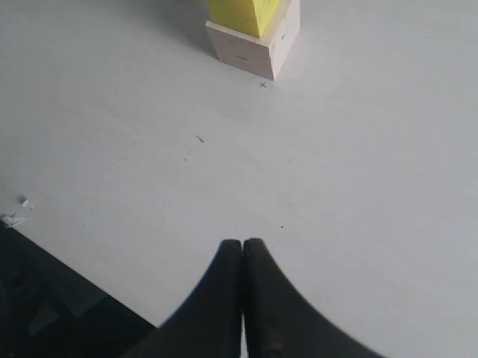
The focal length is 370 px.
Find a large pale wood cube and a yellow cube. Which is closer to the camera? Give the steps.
Large pale wood cube: pixel (261, 56), depth ≈ 42.0 cm
Yellow cube: pixel (248, 16), depth ≈ 36.7 cm
Compare the depths: 36.7 < 42.0
Closer: yellow cube
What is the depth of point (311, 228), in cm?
41.9
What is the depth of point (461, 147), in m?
0.409
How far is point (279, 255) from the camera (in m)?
0.419
